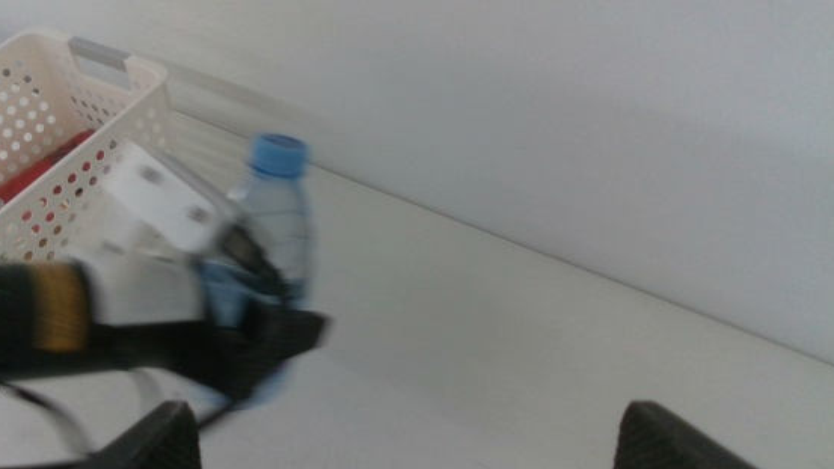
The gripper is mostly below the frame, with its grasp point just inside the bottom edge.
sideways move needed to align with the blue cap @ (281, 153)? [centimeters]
left 5.1 centimeters
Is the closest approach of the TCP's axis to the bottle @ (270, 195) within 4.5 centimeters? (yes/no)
no
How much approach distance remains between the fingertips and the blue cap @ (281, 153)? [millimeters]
241 millimeters
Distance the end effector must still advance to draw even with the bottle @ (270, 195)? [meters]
0.249 meters
